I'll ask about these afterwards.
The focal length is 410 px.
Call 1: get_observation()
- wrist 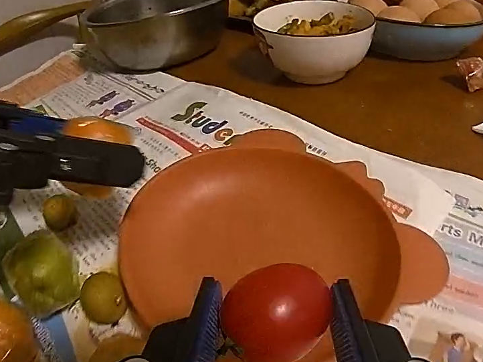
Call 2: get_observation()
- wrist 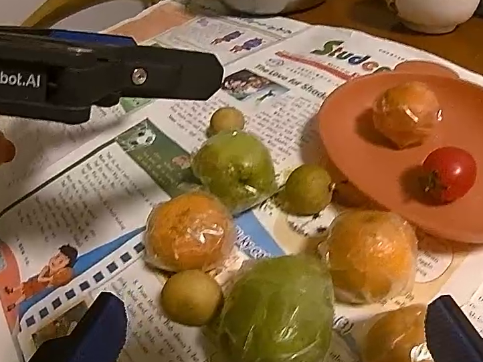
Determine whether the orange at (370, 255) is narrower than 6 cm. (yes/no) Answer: Yes.
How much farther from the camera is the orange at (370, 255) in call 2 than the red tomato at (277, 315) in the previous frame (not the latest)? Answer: 5.3 cm.
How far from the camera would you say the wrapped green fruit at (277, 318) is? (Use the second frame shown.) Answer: 13.9 cm.
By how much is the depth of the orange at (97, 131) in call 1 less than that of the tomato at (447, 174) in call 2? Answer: 2.9 cm.
